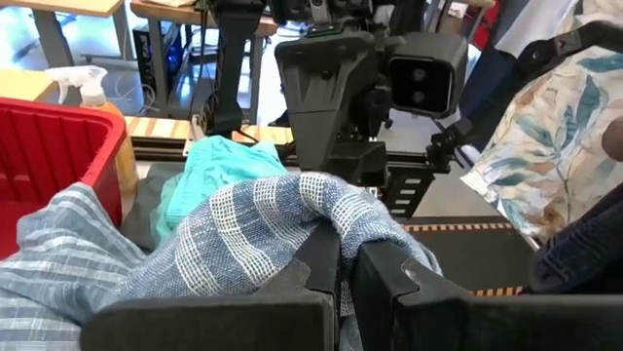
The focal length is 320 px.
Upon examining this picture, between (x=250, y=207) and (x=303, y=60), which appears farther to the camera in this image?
(x=303, y=60)

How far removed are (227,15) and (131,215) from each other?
377 millimetres

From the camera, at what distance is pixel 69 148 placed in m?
0.516

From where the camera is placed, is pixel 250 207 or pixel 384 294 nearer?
pixel 384 294

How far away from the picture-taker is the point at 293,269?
0.227ft

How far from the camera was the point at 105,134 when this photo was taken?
493 mm

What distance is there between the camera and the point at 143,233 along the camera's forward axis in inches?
20.46

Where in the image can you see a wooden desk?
[58,5]

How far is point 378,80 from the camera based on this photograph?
0.200 metres

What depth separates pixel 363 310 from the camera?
3.19 inches

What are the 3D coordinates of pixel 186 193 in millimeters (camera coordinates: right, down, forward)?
(-213, 24, 523)

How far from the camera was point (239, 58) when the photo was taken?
0.589m

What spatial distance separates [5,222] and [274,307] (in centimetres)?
70.1

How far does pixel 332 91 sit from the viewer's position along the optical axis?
0.611ft

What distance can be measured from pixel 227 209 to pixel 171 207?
42.8 cm

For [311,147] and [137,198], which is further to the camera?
[137,198]

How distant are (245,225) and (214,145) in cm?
55.1

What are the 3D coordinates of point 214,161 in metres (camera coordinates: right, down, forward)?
(-0.189, -0.034, 0.599)

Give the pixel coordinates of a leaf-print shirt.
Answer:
(555, 136)
